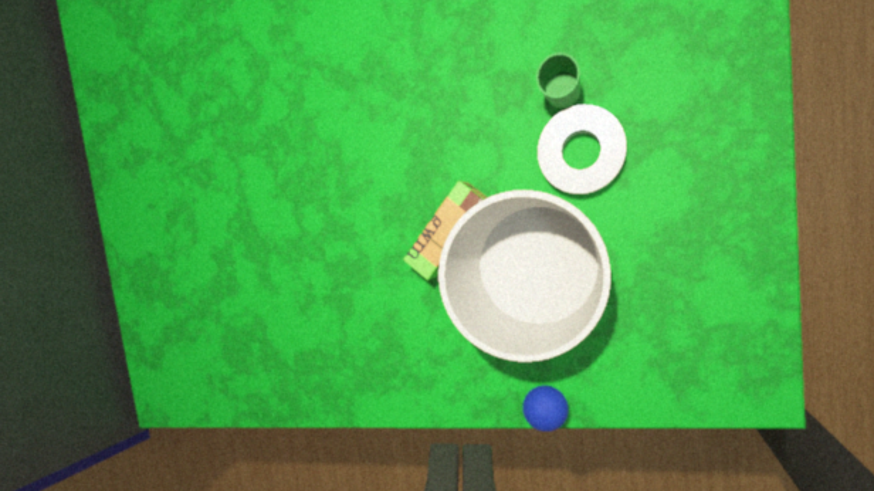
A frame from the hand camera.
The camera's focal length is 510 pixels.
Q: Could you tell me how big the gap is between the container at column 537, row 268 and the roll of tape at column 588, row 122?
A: Approx. 0.4 in.
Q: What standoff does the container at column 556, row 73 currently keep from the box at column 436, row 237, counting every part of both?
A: Approx. 3.6 in.
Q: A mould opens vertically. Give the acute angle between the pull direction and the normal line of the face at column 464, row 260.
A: Approx. 86°.
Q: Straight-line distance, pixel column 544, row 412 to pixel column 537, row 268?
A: Approx. 4.9 in.
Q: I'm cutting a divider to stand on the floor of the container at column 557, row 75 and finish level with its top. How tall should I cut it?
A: Approx. 1.6 in.
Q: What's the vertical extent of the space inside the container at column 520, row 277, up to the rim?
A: Approx. 3.6 in.
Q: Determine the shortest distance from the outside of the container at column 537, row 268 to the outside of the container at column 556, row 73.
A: Approx. 2.8 in.
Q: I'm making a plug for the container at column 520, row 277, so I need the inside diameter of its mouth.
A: Approx. 4.5 in.
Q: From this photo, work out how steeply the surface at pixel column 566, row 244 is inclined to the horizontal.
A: Approx. 0°.
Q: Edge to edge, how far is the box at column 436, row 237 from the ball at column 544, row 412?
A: Approx. 5.2 in.
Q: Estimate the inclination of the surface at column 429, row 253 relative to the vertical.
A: Approx. 90°.
